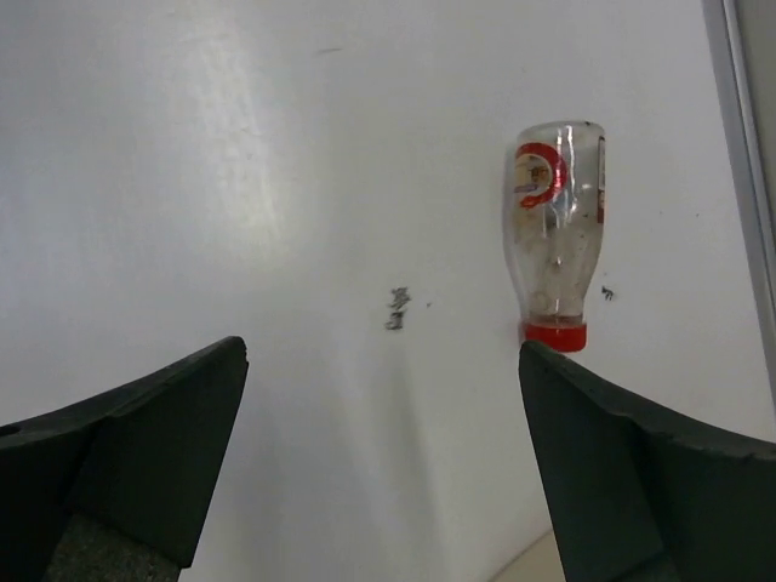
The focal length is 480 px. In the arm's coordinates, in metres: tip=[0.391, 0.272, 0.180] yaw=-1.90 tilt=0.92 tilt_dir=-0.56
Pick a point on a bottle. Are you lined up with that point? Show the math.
Bottle: at (553, 206)
Spot straight below the gripper: (317, 320)
Offset right in the picture ≈ 0.141 m
Offset up in the picture ≈ 0.073 m
Picture right, in the arm's axes = (cos(yaw), sin(yaw)) = (cos(-1.90), sin(-1.90)) = (-0.323, -0.946)
Picture up, in the arm's axes = (-sin(yaw), cos(yaw)) = (0.946, -0.323)
Move = offset right × picture right + offset up × picture up = 0.141 × (-0.323, -0.946) + 0.073 × (0.946, -0.323) = (0.024, -0.157) m
Target = tip + move = (0.391, 0.272) + (0.024, -0.157) = (0.415, 0.115) m
Distance to move = √(0.024² + (-0.157)²) = 0.159 m
Lined up (within 0.02 m)? 0.159 ≥ 0.02, so no
